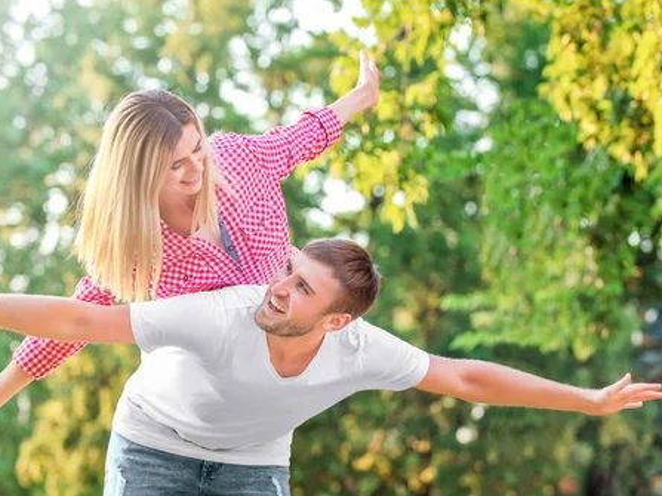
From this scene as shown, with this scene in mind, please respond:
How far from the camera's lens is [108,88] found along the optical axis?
63.9 ft

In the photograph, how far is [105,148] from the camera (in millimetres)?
3724

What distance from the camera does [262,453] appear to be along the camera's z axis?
3918 mm

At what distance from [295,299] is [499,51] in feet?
58.1

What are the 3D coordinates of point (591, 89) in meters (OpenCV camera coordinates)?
(1.61, -0.98, 7.67)

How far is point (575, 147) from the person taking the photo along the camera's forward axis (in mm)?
9677

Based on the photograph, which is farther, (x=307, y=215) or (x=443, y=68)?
(x=307, y=215)

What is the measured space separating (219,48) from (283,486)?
1583 centimetres

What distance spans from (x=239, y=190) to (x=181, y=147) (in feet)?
1.21

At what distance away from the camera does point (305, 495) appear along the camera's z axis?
19.7 m

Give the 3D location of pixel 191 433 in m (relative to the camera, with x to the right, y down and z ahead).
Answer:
(-0.43, 0.57, 3.76)

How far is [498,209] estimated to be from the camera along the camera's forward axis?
1000 centimetres

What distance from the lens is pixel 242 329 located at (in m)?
3.59

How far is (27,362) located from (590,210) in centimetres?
572

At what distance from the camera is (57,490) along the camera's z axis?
1781 cm

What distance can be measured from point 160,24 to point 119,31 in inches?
26.8

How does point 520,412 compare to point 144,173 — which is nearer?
point 144,173

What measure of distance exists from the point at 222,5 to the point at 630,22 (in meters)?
12.8

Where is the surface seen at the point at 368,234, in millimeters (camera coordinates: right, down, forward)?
(599, -216, 19986)

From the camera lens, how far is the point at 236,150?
4.09 m

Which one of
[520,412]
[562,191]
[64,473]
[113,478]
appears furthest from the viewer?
[520,412]

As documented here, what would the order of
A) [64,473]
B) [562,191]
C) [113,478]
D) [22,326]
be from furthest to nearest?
[64,473], [562,191], [113,478], [22,326]
